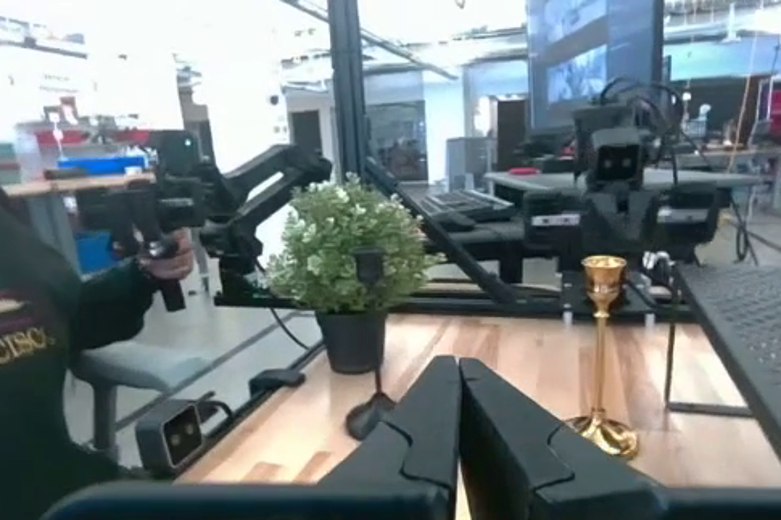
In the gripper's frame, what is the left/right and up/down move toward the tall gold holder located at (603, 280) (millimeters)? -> right: 137; down: 75
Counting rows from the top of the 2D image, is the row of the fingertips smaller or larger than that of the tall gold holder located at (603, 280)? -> larger
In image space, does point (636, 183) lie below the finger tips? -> no
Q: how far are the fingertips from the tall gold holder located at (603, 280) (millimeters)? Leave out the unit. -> 318
